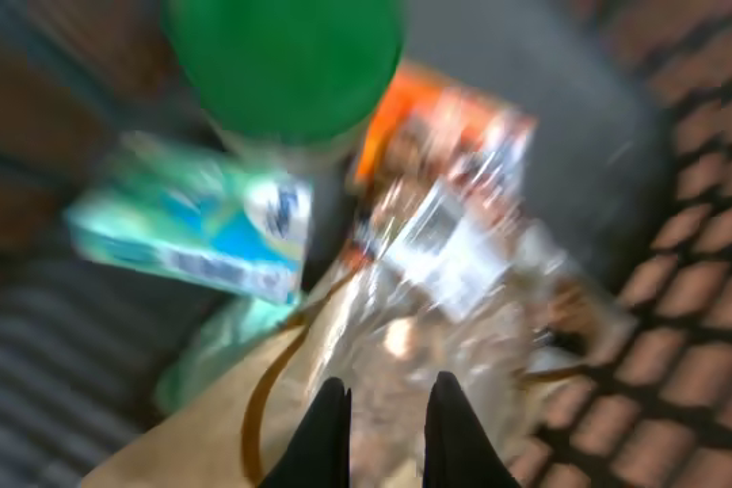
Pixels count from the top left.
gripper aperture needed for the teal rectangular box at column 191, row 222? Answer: The width across the teal rectangular box at column 191, row 222 works out to 2.0 inches.
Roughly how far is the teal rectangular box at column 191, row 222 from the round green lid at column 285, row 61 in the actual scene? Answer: The segment joining the teal rectangular box at column 191, row 222 and the round green lid at column 285, row 61 has a length of 2.7 inches.
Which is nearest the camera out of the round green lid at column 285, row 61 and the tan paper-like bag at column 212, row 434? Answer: Checking the round green lid at column 285, row 61 against the tan paper-like bag at column 212, row 434, the one with less depth is the round green lid.
